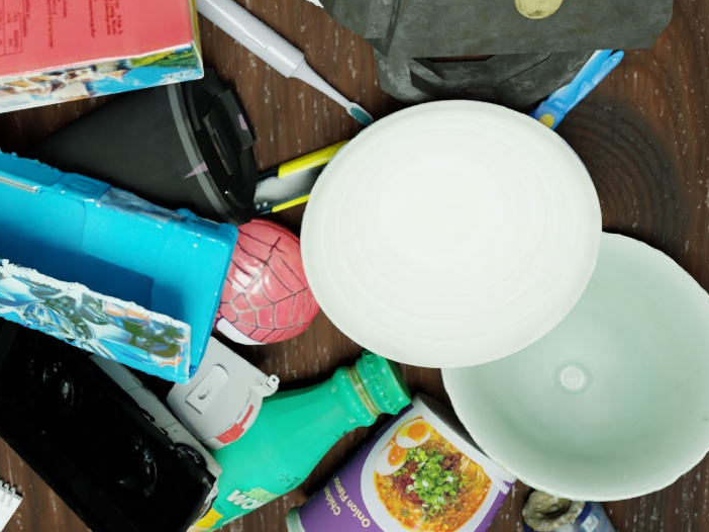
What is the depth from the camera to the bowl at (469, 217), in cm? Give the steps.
Edges: (299, 234), (602, 234)
True size across the view ≈ 18.9 cm
Size in pixels = 602 - 299 = 303 px
Focal length ≈ 930 px
Depth = focal length × true size / size in pixels = 930 × 18.9 / 303 = 58.0 cm
